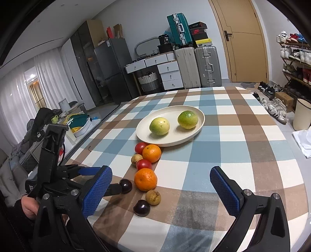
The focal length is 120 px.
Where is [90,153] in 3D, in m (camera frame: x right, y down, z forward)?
(-0.274, 0.073, 0.402)

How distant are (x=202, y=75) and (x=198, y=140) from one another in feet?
6.482

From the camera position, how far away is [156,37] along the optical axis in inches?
77.16

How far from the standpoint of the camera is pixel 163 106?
568 mm

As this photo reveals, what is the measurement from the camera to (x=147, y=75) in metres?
2.205

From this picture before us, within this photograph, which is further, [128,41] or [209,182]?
[128,41]

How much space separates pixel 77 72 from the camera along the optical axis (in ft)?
8.630

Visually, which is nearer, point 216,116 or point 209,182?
point 209,182

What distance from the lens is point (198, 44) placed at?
5.249 feet

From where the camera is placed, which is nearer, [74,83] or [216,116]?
[216,116]

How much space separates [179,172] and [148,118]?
10.23 inches

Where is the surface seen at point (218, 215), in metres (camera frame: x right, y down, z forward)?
(0.094, 0.134, 0.143)

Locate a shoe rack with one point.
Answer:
[295, 64]

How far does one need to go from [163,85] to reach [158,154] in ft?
7.339

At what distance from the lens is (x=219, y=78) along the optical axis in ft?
5.796

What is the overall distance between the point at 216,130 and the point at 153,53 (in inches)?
96.50

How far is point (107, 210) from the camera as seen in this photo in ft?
0.645

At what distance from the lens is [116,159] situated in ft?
1.088
